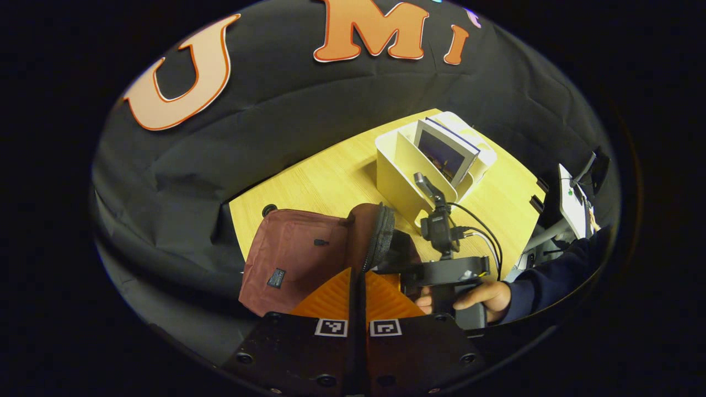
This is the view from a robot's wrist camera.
Query: Which is nearer in depth, the point at (324, 305) or the point at (500, 236)?
Result: point at (324, 305)
Query: Which is nearer in depth, the point at (349, 302) or the point at (386, 102)?
Result: point at (349, 302)
Query: Which is nearer in depth, the point at (362, 292) or the point at (353, 183)?
Result: point at (362, 292)
Query: Less than 10 inches between the lens and the point at (396, 103)? Reply YES or NO.
Result: NO.
Query: how far is it the point at (500, 236) to the point at (349, 302)
Report lengths in inches.
Result: 24.4
